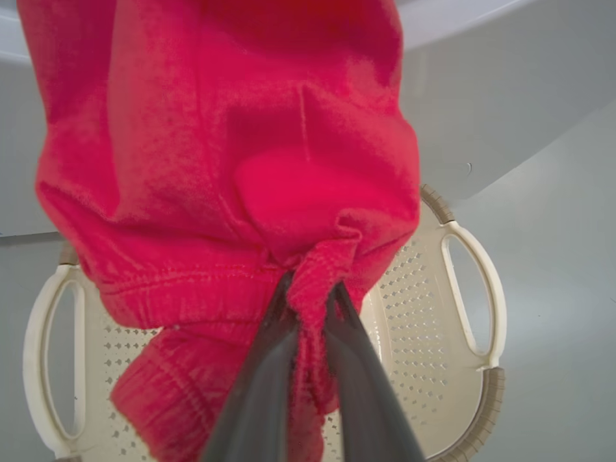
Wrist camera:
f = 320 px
Operator: What's the length of the vector from point 394,305 to point 456,340, in cm?
Robot: approx. 7.2 cm
Operator: Please verify whether the lens is less than 60 cm from point 461,268.
Robot: yes
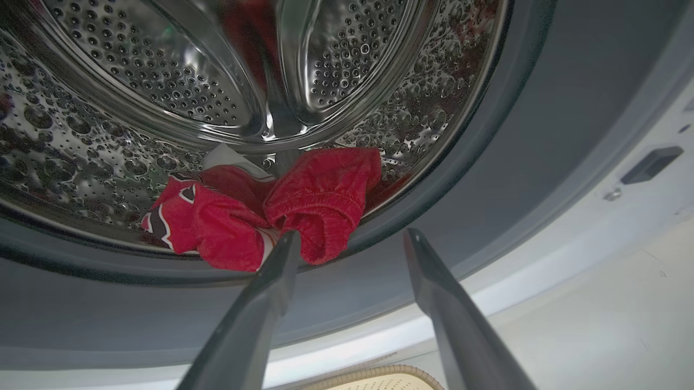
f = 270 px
Operator: What's the length of the vector from point 341,302 to point 126,319, in cm?
Robot: approx. 14.0 cm
Operator: Please verify whether the lens is less than 12 cm from point 341,302.
Robot: no
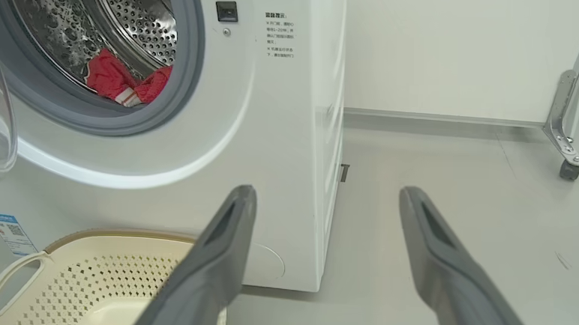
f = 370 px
Operator: What's the length of the vector from the white washing machine at pixel 283,119 to the cream basket at pixel 81,299, in cm?
Robot: approx. 42.7 cm
Operator: Please verify whether the lens is less than 50 cm from the white washing machine at pixel 283,119.
Robot: yes
